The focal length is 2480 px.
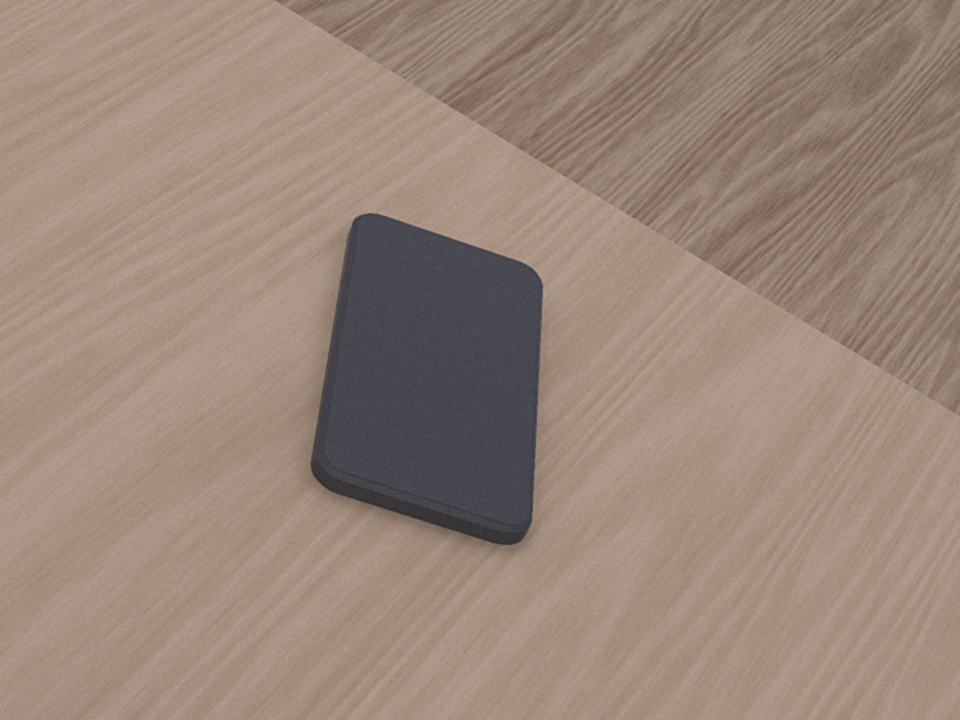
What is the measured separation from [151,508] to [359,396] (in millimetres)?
87

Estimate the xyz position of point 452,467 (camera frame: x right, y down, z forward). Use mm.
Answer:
(-8, 32, 748)

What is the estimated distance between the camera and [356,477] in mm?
728

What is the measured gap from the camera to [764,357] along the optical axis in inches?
34.34

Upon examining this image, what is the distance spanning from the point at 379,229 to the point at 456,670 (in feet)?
0.632

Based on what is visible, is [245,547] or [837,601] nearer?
[245,547]

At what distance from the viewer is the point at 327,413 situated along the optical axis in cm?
74.7

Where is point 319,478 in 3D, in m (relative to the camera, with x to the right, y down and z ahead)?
(-0.047, 0.035, 0.730)

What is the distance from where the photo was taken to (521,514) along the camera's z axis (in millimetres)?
743

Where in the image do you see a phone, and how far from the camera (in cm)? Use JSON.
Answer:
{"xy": [432, 381], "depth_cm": 77.7}

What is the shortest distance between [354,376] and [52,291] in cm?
9.6

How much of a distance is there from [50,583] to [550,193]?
12.03 inches

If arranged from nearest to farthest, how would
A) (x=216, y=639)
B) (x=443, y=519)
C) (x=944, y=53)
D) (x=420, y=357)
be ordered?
(x=216, y=639) < (x=443, y=519) < (x=420, y=357) < (x=944, y=53)

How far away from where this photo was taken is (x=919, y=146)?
118.25 inches

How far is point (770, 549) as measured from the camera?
0.788 meters

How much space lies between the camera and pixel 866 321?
2646 mm

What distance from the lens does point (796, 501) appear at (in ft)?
2.667
